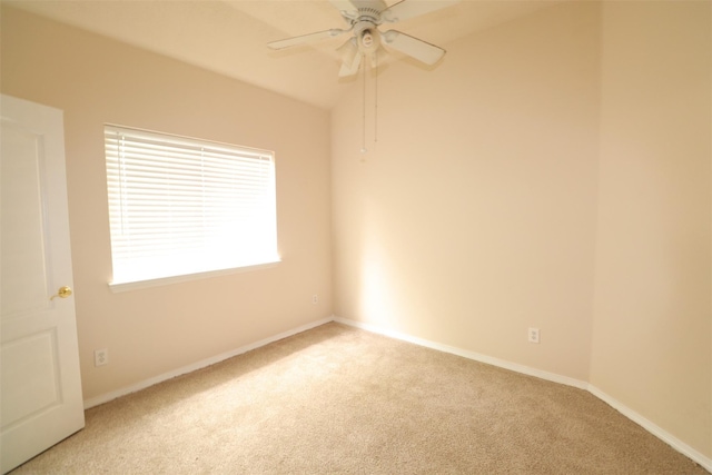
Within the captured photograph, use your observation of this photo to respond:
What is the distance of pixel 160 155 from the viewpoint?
2.49 metres

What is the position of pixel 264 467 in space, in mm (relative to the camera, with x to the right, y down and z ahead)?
(-491, 1232, 1633)

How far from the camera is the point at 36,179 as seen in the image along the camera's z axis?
67.1 inches

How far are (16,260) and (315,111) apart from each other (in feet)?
9.49

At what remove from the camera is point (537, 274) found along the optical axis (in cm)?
249

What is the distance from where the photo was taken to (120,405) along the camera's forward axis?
217 centimetres

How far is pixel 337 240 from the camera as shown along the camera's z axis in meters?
3.86

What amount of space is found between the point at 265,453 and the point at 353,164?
2.85 meters

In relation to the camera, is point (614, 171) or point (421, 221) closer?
point (614, 171)

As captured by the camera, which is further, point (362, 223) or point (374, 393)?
point (362, 223)

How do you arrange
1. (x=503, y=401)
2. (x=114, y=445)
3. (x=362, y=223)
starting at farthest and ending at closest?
(x=362, y=223), (x=503, y=401), (x=114, y=445)

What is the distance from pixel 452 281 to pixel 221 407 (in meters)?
2.18

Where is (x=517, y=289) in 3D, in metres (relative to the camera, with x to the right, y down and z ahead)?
(1.37, 0.44, 2.59)

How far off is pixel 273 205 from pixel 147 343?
1.67 m

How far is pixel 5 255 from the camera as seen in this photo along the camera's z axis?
5.23ft

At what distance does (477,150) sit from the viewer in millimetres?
2707

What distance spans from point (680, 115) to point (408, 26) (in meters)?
1.94

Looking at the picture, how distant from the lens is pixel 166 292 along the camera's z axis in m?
2.52

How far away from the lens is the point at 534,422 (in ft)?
6.45

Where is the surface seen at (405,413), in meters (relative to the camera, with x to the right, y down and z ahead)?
(0.34, 1.20, 2.08)

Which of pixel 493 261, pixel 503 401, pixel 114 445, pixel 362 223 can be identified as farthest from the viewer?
pixel 362 223

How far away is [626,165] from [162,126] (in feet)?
11.0

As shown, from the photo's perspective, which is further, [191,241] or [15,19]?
[191,241]
